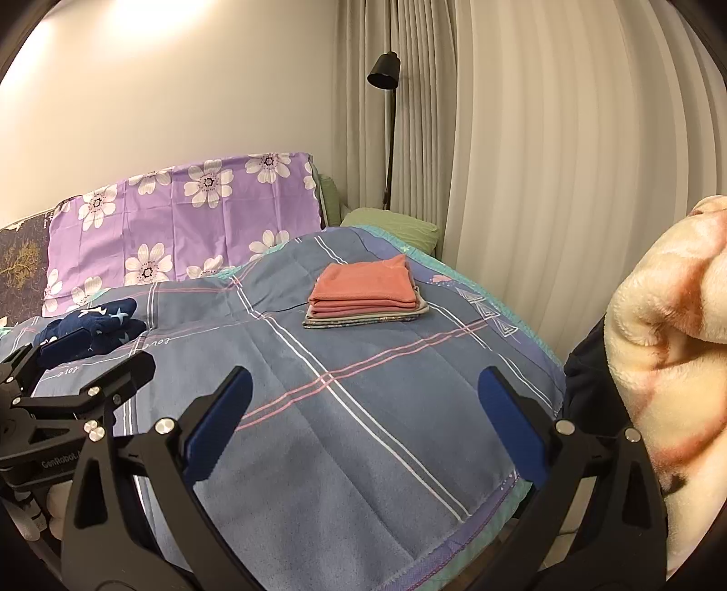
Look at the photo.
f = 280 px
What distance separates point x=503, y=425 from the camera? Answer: About 90 millimeters.
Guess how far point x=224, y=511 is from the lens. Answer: About 182 millimeters.
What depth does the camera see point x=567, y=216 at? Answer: About 728 millimeters.
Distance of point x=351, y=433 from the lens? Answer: About 302 millimeters.
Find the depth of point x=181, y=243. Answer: About 1033 millimeters.
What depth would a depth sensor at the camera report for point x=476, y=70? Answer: About 838 millimeters.
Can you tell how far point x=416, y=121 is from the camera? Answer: About 1139 millimeters.
